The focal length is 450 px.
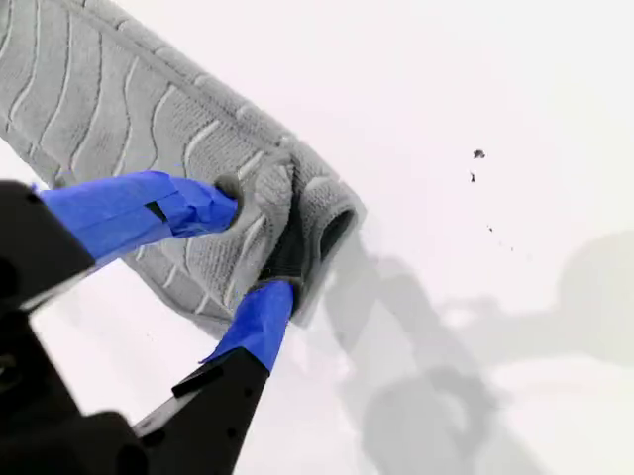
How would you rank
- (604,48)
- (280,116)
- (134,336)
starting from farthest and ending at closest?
1. (134,336)
2. (280,116)
3. (604,48)

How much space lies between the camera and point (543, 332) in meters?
0.16

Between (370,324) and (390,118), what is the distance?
0.08m

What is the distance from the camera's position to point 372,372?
193 millimetres

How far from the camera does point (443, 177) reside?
0.537 feet

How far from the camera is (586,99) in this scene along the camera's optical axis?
140 mm

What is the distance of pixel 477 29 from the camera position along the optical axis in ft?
0.49

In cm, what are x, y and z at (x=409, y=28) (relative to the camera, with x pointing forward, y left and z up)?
(15.8, -3.1, 7.4)

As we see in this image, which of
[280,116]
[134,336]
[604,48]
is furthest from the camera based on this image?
[134,336]

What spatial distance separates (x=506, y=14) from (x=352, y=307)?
0.397 ft

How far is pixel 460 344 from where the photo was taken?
17.3cm

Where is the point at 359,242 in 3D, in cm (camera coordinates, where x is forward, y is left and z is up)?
(18.4, -1.6, -0.3)

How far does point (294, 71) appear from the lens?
0.595 feet

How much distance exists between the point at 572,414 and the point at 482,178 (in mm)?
89

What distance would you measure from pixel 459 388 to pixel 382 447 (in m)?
0.05

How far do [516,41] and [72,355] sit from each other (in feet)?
1.04

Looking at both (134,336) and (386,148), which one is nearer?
(386,148)

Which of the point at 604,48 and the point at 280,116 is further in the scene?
the point at 280,116

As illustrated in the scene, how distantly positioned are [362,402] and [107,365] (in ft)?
0.59

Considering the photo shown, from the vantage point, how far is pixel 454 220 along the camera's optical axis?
165 millimetres

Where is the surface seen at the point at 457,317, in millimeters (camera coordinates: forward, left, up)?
(171, -52, -31)

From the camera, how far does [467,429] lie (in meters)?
0.18

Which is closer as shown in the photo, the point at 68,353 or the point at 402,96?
the point at 402,96
